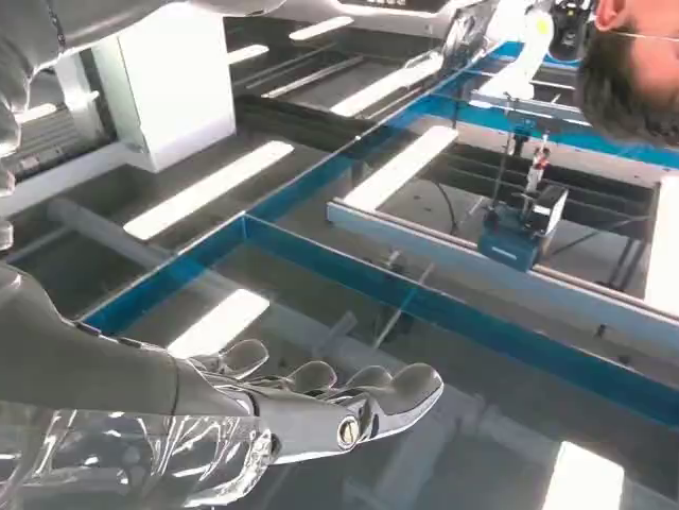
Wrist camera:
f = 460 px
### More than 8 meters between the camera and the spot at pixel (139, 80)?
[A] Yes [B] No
[B] No

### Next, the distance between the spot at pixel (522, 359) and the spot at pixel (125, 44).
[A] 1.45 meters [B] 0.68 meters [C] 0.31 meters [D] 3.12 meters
[D] 3.12 meters

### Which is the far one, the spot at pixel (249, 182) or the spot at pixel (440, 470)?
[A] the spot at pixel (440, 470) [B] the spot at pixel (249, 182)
[B] the spot at pixel (249, 182)

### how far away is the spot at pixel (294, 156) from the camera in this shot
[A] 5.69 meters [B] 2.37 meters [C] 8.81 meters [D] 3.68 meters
[D] 3.68 meters

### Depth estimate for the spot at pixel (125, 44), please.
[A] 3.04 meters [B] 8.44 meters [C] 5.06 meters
[A] 3.04 meters

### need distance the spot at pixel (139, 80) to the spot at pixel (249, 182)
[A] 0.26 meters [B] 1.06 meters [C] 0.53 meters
[B] 1.06 meters

